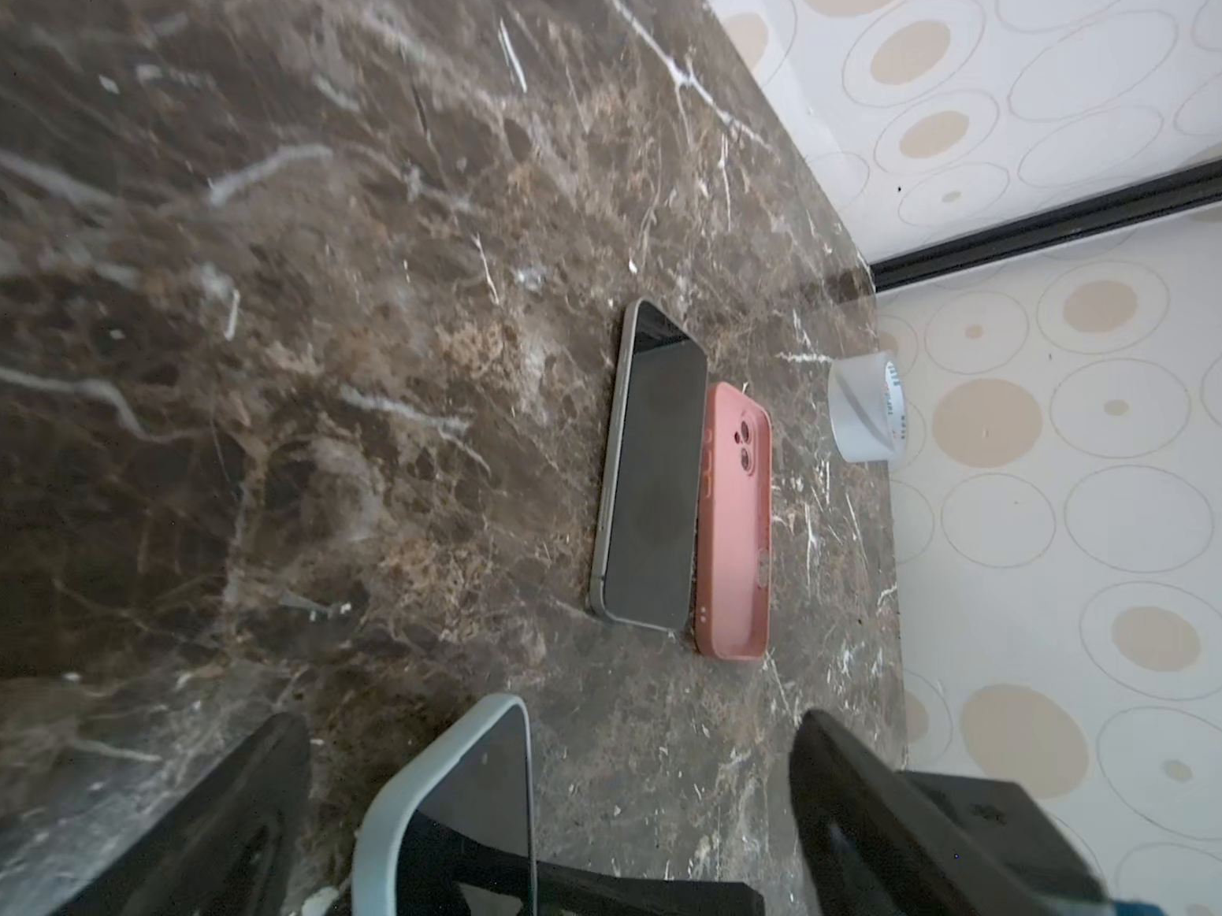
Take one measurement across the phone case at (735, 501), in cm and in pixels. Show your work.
Physical size ~ 15.4 cm
Endpoints: (730, 658), (740, 391)
Size in the image = sqrt((740 - 730)**2 + (658 - 391)**2) = 267 px
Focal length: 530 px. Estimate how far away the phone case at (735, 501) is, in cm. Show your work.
Distance from the camera = focal length * physical size / size in the image = 530 * 15.4 / 267 = 30.6 cm
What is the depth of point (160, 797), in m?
0.117
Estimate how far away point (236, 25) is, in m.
0.145
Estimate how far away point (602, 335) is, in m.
0.253
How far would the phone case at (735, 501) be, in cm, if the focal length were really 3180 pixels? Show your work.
Distance from the camera = focal length * physical size / size in the image = 3180 * 15.4 / 267 = 183.4 cm
